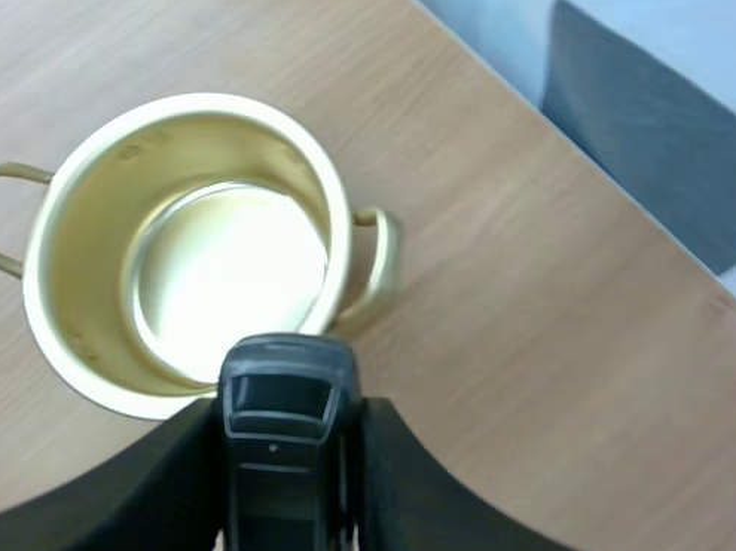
Estimate the camera's range to the dark toy car at 277,513. Tell me briefly.
I'd estimate 103 mm.
Tell me: the spot at 61,43 or the spot at 665,250, which is nearer the camera? Tell me briefly.
Pretty sure it's the spot at 665,250.
Work out how far the spot at 443,366 is from the camera's viewpoint. Tell me briefly.
Looks like 319 mm.
Depth to the spot at 55,192, please. Tell me briefly.
About 293 mm from the camera.
Check whether the distance from the camera to the spot at 379,72 exceeds 900 mm. Write 1 for yes and 0 for no.
0
Which is farther out, the spot at 219,426 or the spot at 207,180? Tell me briefly.
The spot at 207,180 lies farther out.
Estimate how far the dark toy car at 277,513 lies from the spot at 219,426 in the physical scene. Tell me briefly.
19 mm or so.
